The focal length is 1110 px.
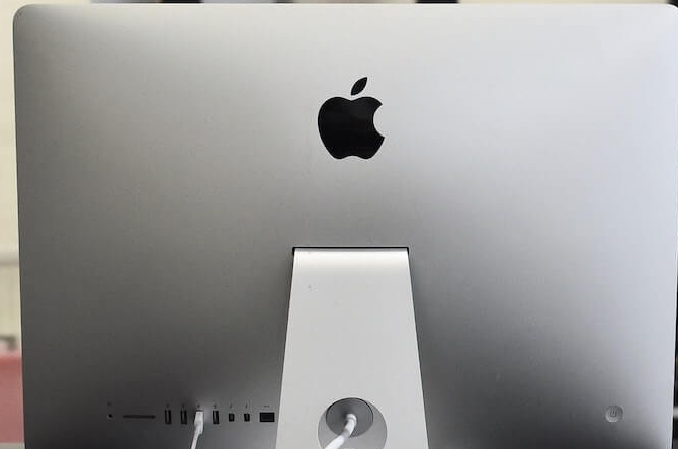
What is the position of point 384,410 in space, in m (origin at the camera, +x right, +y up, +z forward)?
(0.04, -0.16, 0.97)

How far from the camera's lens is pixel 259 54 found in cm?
101

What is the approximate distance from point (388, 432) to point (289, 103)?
0.31 metres

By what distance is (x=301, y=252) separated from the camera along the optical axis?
1.01 meters

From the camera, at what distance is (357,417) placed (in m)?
0.99

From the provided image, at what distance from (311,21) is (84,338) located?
1.18 ft

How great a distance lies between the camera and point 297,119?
1005 mm

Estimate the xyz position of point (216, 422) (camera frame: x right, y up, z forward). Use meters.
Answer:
(-0.12, -0.19, 1.04)

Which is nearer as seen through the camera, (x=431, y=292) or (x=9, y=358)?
(x=431, y=292)

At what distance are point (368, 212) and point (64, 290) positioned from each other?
0.29 meters

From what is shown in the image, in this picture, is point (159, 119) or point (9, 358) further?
point (9, 358)

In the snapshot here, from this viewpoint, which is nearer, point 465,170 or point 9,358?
point 465,170

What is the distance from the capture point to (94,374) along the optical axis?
1039 mm

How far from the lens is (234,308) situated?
1.03 metres

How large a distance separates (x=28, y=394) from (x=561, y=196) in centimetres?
53

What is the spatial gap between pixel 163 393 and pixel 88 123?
260 millimetres

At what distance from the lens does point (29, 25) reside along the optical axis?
3.38 ft

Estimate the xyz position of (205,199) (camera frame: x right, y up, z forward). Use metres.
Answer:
(-0.12, 0.02, 1.01)

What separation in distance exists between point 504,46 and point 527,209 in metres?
0.15

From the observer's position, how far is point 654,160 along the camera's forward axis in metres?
1.03

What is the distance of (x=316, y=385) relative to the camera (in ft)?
3.20
